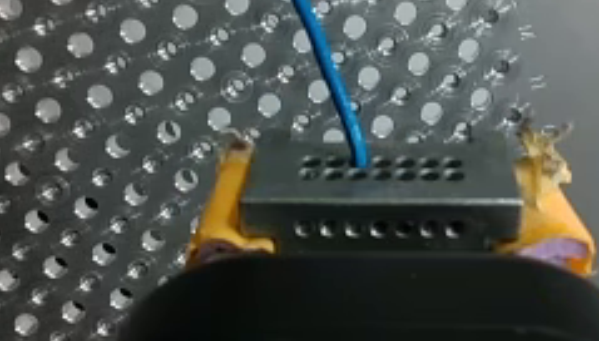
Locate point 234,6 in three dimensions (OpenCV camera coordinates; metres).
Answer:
(-0.024, -0.062, 0.283)

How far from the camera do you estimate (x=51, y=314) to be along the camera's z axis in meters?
0.321

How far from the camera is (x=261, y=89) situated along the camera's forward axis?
0.954ft

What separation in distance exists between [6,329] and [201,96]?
0.127m

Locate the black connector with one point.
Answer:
(377, 179)

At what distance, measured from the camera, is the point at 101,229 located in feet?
1.017

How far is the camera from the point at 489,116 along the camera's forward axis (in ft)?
0.947

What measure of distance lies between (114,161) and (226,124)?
4.6 cm

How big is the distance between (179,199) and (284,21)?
0.082 metres

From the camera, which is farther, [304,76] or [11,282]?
[11,282]

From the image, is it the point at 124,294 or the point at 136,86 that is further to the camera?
the point at 124,294

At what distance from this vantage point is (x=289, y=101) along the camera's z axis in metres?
0.291

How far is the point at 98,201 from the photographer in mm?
307

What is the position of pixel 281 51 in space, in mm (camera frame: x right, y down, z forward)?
(-7, -45, 286)

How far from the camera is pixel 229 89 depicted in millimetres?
292

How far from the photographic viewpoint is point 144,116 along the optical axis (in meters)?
0.296

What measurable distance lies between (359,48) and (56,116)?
4.67 inches

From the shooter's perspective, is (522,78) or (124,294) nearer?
(522,78)
